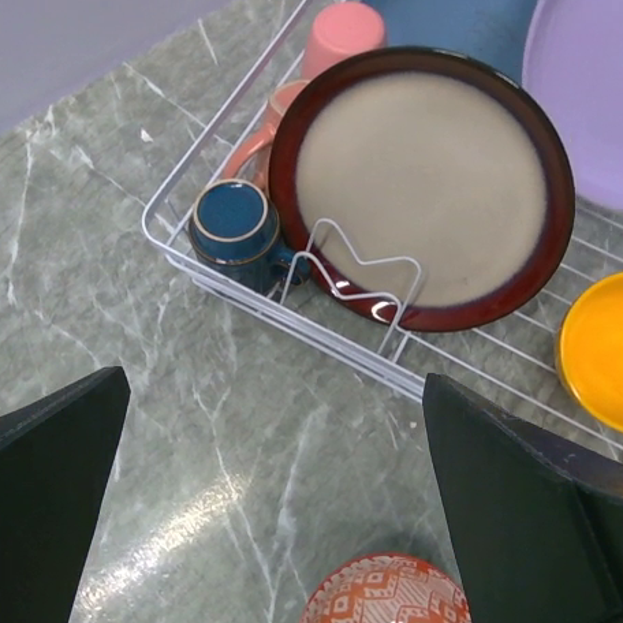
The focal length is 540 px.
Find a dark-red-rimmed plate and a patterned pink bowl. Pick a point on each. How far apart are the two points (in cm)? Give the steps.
Dark-red-rimmed plate: pixel (413, 146), depth ~ 33.6 cm
Patterned pink bowl: pixel (388, 599), depth ~ 36.6 cm
Gap across the image ~ 30.1 cm
Depth gap = 36.6 - 33.6 = 3.0 cm
Total distance = sqrt(gap across the image**2 + depth gap**2) = sqrt(30.1**2 + 3.0**2) = 30.2 cm
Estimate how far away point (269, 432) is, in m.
0.415
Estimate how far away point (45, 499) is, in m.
0.103
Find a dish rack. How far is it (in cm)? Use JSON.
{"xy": [504, 358], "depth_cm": 43.5}
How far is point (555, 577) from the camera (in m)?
0.075
